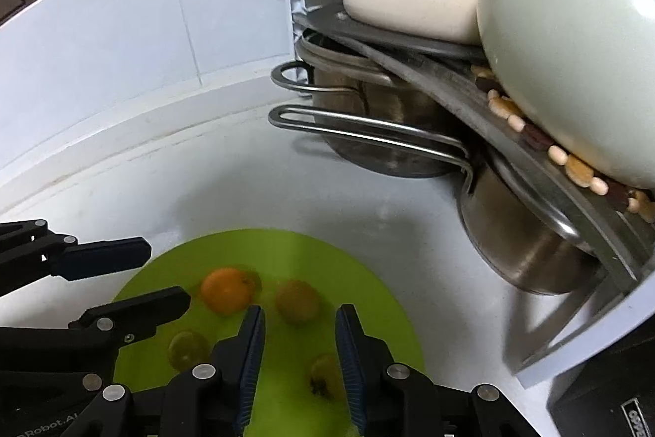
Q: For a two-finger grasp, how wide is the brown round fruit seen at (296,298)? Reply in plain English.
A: The width across the brown round fruit seen at (296,298) works out to 2.8 centimeters.
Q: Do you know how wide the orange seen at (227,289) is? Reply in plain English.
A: From the image, the width of the orange seen at (227,289) is estimated at 3.4 centimeters.
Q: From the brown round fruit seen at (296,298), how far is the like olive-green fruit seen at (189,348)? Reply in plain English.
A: Between the brown round fruit seen at (296,298) and the like olive-green fruit seen at (189,348), the distance is 7.3 centimeters.
